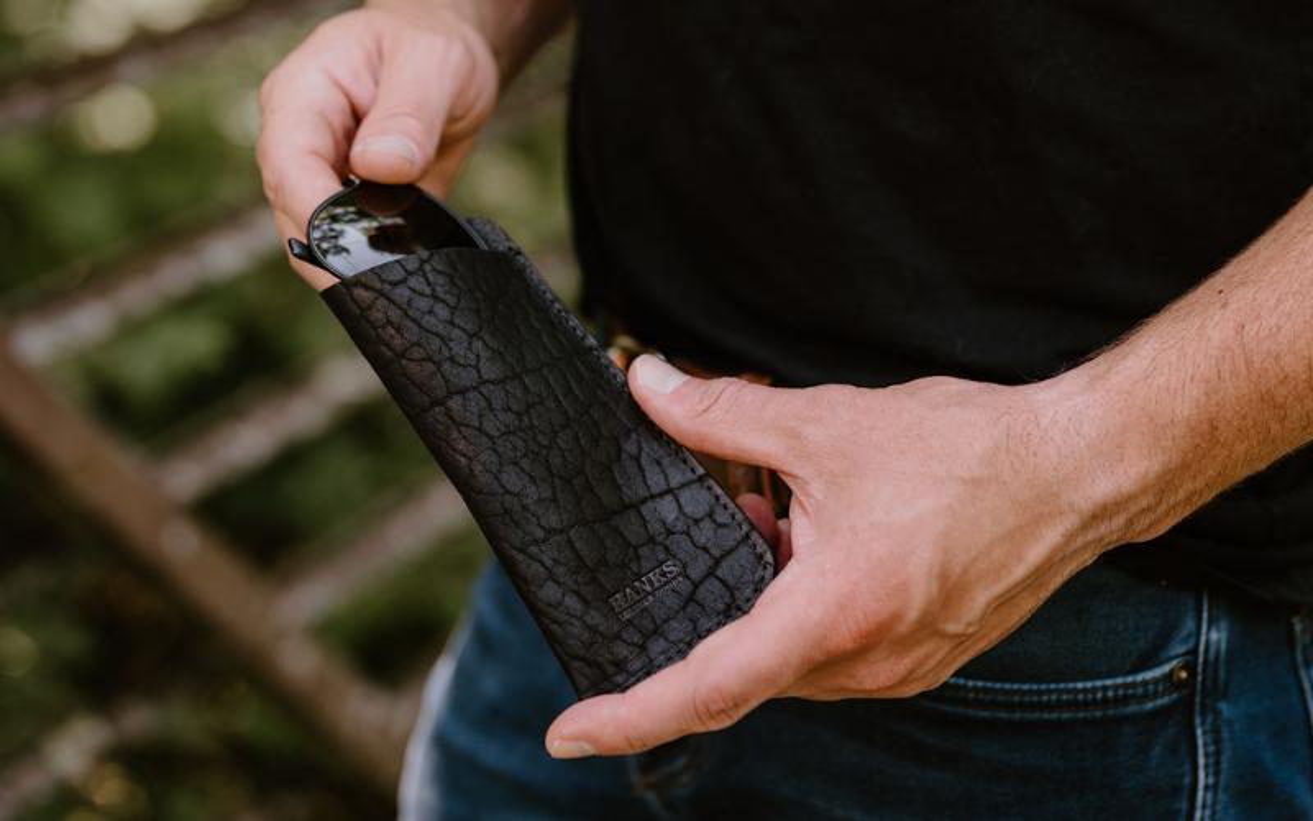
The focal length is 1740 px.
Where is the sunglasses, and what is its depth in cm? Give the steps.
Pixel: (378, 229)
Edge pixels: (288, 240), (463, 220)
Size in pixels = sqrt((463 - 288)^2 + (240 - 220)^2) = 176 px
Physical size ≈ 5.6 cm
Depth = focal length * physical size / size in pixels = 1740 * 5.6 / 176 = 55.4 cm
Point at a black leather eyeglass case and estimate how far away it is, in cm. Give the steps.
Pixel: (557, 458)
Edge pixels: (399, 261), (698, 639)
Size in pixels = sqrt((698 - 399)^2 + (639 - 261)^2) = 482 px
Physical size ≈ 14.7 cm
Depth = focal length * physical size / size in pixels = 1740 * 14.7 / 482 = 53.1 cm
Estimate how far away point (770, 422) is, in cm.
51.8
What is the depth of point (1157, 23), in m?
0.542
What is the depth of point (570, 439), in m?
0.537
